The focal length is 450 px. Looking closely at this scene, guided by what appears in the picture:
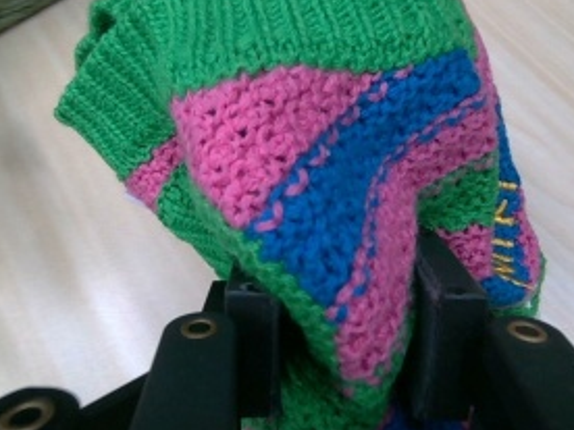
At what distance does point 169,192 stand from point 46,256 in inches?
7.20

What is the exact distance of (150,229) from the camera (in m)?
0.243

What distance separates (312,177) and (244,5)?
0.034m

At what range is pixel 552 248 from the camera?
21.5cm

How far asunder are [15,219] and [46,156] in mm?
40

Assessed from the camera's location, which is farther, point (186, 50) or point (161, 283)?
point (161, 283)

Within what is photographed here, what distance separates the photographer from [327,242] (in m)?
0.071

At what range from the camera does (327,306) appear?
2.81 inches

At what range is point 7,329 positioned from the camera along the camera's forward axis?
0.235 meters

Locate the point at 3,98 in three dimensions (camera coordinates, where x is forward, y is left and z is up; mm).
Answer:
(284, 178, 73)

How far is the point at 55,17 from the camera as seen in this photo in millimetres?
300

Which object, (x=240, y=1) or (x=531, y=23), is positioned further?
(x=531, y=23)

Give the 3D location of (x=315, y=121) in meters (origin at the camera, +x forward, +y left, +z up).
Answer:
(0.074, -0.005, 0.015)

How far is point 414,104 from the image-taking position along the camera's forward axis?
80 mm

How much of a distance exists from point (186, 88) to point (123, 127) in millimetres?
28

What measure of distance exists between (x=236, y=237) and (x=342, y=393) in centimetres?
3.3

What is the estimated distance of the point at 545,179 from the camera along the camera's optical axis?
0.739 ft

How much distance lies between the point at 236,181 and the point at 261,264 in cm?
1.4

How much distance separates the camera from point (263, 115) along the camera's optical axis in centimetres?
7.3

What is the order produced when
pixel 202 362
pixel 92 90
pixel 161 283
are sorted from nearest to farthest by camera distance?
1. pixel 202 362
2. pixel 92 90
3. pixel 161 283

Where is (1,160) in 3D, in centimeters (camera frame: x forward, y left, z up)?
(26.9, 17.0, 3.2)

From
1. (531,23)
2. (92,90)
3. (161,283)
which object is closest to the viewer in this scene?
(92,90)

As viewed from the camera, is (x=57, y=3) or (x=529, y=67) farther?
(x=57, y=3)
